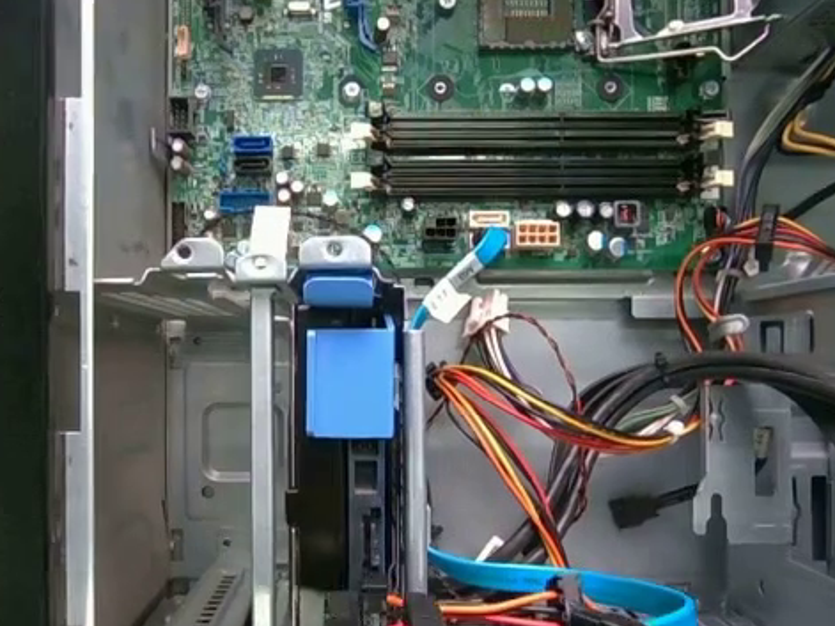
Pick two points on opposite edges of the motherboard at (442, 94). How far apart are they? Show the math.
Real span ≈ 24.2 cm
Edges: (172, 94), (724, 94)
Apparent span = 724 - 172 = 552 px
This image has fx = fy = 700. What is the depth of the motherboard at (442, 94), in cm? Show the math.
Depth = focal length * real span / apparent span = 700 * 24.2 / 552 = 30.7 cm
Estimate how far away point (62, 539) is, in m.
0.157
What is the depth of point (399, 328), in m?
0.178
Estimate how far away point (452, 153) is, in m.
0.304
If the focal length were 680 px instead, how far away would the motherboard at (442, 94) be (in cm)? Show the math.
Depth = focal length * real span / apparent span = 680 * 24.2 / 552 = 29.8 cm
